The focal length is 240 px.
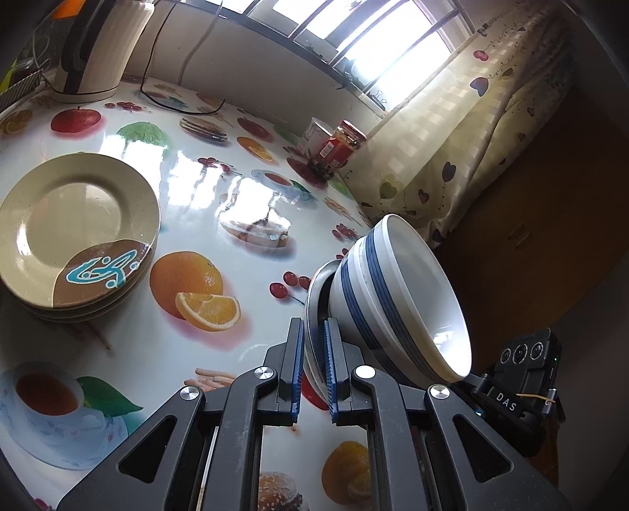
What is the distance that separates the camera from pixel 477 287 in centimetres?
86.2

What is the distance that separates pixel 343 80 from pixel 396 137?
0.223 meters

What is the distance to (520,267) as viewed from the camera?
28.19 inches

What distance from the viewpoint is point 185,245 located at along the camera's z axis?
0.195 m

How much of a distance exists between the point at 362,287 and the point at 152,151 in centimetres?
29.1

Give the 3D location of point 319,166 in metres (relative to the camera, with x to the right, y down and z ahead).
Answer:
(0.014, -0.205, 0.482)

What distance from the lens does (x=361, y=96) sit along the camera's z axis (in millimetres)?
589

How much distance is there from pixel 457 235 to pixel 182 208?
1.090 metres

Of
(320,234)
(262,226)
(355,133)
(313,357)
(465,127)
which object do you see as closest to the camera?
(313,357)

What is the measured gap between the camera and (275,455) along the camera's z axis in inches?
5.21

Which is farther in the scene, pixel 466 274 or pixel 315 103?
pixel 466 274

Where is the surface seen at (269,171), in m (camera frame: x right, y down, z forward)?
(-0.072, -0.154, 0.380)

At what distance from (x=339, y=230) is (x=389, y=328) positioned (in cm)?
31.5

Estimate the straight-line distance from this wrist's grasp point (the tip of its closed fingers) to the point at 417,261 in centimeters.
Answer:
9.7

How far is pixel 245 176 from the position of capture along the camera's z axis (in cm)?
32.4

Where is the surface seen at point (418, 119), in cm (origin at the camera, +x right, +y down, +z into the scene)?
(29.6, -40.4, 54.1)

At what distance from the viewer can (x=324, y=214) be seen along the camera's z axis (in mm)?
407

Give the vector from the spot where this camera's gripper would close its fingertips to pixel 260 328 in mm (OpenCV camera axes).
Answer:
(-44, 20, 67)

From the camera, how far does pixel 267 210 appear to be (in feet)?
1.008

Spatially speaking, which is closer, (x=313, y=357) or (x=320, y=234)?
(x=313, y=357)

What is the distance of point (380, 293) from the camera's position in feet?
0.333

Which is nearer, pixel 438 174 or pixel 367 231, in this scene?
pixel 367 231

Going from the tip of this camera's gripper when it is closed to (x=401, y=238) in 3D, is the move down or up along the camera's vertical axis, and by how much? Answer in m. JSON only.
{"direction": "up", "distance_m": 0.052}

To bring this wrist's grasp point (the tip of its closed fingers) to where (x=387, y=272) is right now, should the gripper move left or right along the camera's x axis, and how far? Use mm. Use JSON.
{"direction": "right", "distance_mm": 32}

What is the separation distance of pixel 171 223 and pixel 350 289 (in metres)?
0.178

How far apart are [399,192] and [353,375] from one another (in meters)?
0.640

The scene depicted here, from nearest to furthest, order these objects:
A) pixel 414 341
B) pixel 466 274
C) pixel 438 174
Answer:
pixel 414 341 → pixel 438 174 → pixel 466 274
